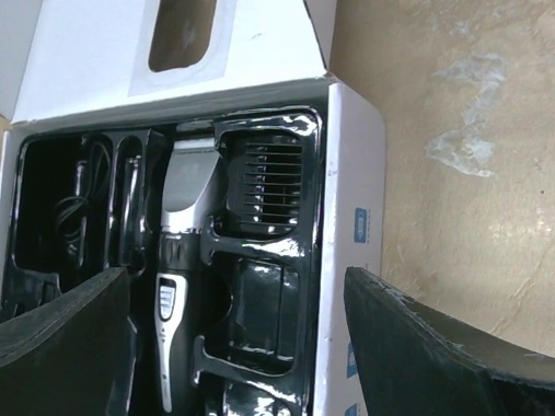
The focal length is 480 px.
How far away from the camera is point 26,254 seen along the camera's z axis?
33.2 centimetres

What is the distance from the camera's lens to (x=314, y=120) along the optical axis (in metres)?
0.212

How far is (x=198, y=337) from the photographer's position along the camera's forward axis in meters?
0.243

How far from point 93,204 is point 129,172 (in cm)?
6.2

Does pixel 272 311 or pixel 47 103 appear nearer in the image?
pixel 272 311

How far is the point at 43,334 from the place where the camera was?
0.277 feet

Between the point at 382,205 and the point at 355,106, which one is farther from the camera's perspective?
the point at 382,205

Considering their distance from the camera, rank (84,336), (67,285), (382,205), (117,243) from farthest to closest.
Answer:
(67,285) > (117,243) > (382,205) > (84,336)

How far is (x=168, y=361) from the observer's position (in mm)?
253

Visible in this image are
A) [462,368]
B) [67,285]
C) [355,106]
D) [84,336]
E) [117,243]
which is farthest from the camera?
[67,285]

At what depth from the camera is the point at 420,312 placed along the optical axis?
105mm

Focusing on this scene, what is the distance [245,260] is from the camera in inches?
9.43

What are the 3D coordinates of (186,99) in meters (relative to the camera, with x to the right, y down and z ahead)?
(-0.048, -0.058, 0.248)

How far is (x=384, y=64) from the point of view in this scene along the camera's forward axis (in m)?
0.255

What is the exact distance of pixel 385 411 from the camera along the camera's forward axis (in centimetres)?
10.9

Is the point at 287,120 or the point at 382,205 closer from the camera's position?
the point at 287,120

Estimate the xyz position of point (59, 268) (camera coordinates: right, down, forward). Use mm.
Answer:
(-151, 42, 319)

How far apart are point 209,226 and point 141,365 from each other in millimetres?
92

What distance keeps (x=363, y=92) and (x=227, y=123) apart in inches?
3.03

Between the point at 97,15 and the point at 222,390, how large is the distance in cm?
24.9

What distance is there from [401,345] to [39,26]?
0.364 metres

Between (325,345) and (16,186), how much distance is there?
0.264 metres

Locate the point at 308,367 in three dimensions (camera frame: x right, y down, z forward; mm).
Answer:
(12, 67, 202)
